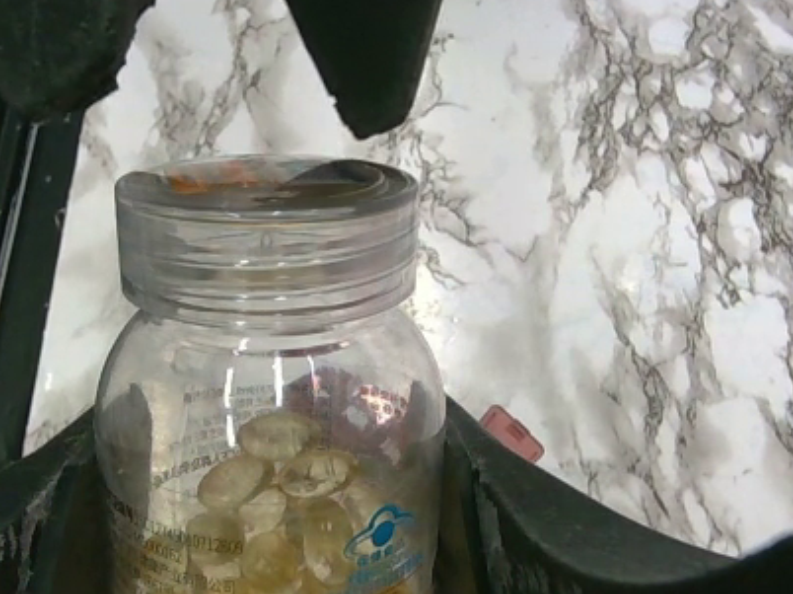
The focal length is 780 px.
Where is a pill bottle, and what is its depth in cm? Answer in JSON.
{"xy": [273, 401], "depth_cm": 9.2}
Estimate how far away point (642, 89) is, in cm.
45.2
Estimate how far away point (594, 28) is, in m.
0.473
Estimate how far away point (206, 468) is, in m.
0.093
